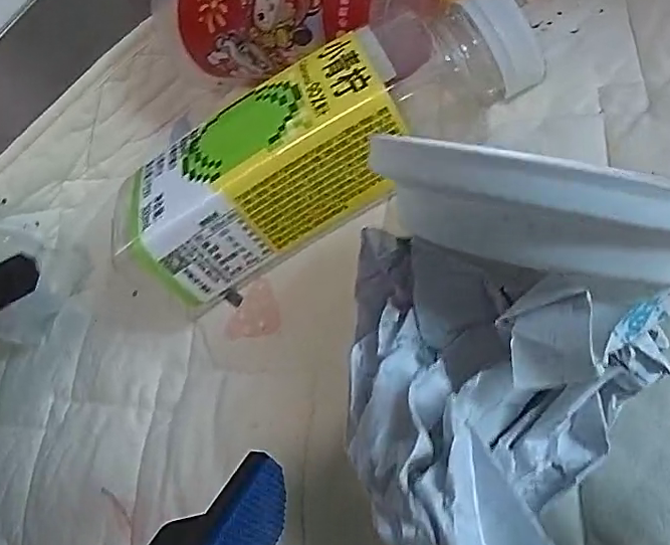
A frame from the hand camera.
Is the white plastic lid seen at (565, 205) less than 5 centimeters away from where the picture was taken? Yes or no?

No.

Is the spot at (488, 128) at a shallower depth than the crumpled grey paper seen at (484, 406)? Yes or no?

No.

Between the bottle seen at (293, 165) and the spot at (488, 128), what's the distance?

Around 7 centimeters.

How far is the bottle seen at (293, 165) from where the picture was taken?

Around 20 centimeters.

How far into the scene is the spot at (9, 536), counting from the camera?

Around 24 centimeters.

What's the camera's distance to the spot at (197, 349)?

Around 23 centimeters.

